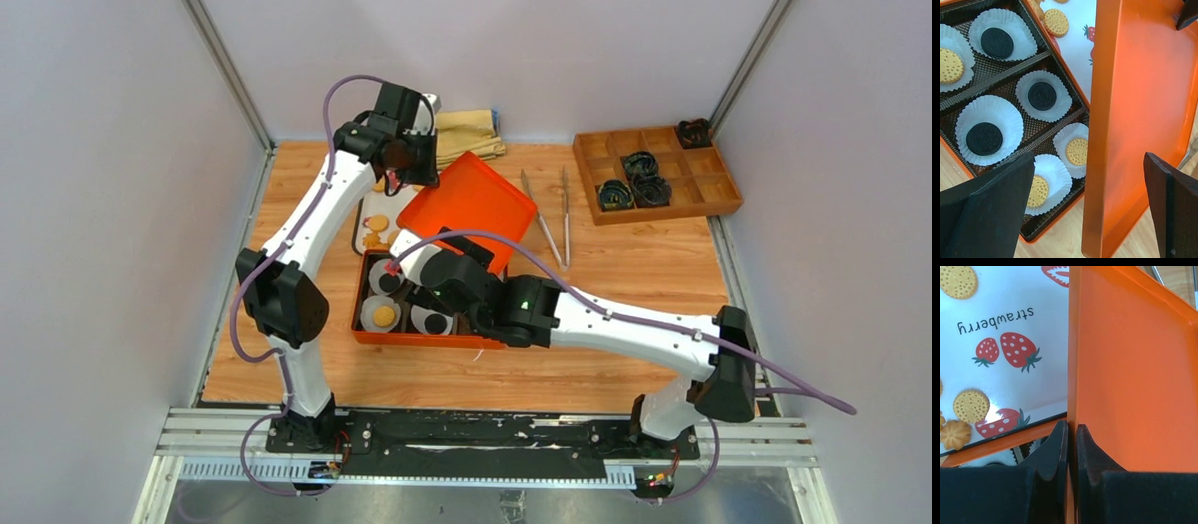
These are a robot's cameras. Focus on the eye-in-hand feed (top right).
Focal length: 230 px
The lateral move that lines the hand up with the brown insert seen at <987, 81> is 6 in left.
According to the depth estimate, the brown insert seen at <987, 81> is 12 in from the camera.
